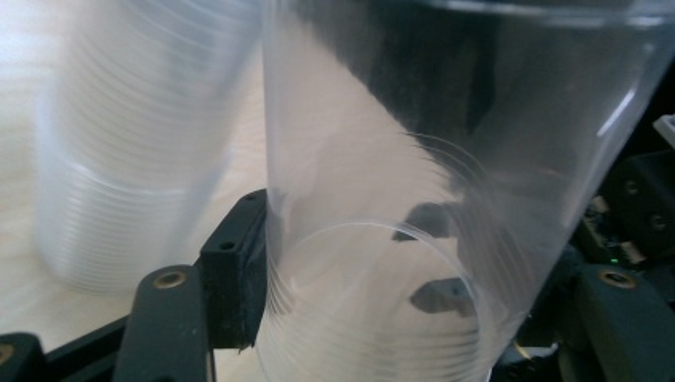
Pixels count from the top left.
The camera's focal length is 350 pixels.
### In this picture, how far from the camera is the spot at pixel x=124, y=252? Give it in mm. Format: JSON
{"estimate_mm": 154}

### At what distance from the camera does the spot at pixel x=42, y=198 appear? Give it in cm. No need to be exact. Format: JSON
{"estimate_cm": 15}

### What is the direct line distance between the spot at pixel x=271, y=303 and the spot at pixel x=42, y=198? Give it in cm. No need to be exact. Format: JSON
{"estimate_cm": 13}

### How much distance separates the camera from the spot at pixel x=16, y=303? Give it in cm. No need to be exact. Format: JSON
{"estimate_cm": 16}

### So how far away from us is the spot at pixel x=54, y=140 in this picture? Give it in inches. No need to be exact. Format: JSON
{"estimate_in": 5}

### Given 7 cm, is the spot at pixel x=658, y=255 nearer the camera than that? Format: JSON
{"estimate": false}

